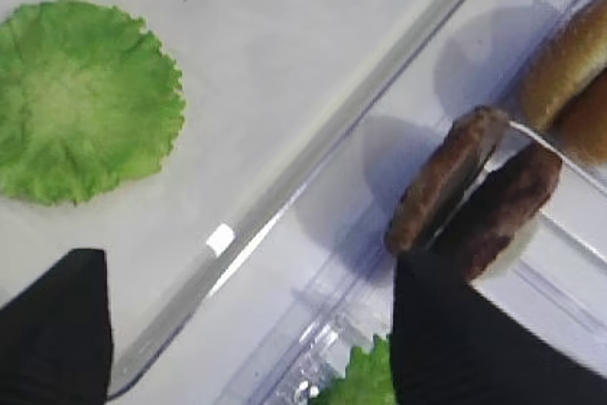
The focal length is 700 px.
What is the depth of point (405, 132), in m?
0.405
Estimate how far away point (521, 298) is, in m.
0.382
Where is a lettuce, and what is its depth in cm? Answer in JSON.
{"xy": [68, 104], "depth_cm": 36.8}
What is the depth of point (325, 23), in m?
0.417
